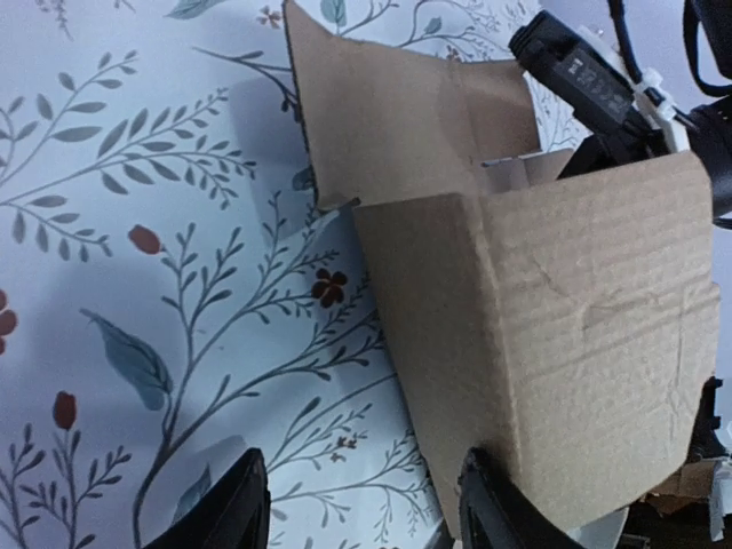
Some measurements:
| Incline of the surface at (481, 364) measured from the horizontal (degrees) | 64° |
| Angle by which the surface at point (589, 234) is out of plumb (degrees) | 52° |
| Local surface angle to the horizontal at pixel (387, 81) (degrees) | 3° |
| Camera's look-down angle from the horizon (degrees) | 48° |
